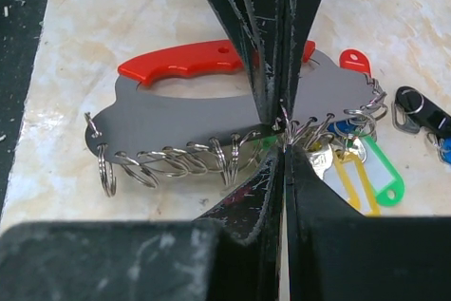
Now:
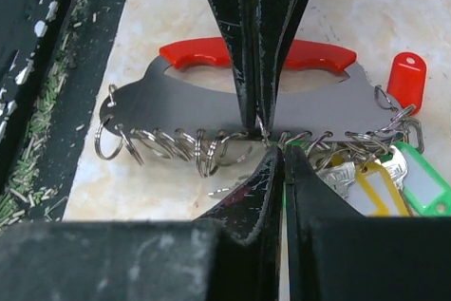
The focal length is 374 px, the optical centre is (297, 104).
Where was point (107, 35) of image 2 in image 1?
[26, 32]
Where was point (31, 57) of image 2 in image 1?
out of view
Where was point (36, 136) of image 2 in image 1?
out of view
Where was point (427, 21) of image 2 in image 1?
[362, 22]
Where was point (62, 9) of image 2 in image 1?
out of view
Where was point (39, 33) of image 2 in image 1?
out of view
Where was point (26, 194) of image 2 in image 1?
out of view
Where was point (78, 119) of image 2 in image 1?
out of view
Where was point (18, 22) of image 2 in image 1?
out of view
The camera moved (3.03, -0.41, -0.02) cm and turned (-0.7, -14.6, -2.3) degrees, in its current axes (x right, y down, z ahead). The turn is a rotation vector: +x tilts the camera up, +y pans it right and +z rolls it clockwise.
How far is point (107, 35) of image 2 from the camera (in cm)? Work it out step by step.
Same point in image 1: (26, 32)
Lens distortion: small
Without the rotation = (26, 32) rotated by (0.7, 14.6, 2.3) degrees = (153, 29)
Shift in x = 153 - 107 = 46 px
Pixels from centre = 153 - 297 = -144 px
Depth = (focal length * move right - pixels from centre * move ahead) / shift = (374 * 3.03 - (-144) * (-0.02)) / 46 = (1133.22 - 2.88) / 46 = 1130.34 / 46 = 24.6 cm
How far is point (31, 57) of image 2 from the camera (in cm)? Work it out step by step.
Same point in image 1: out of view, so can't triangulate
Depth: about 22.0 cm
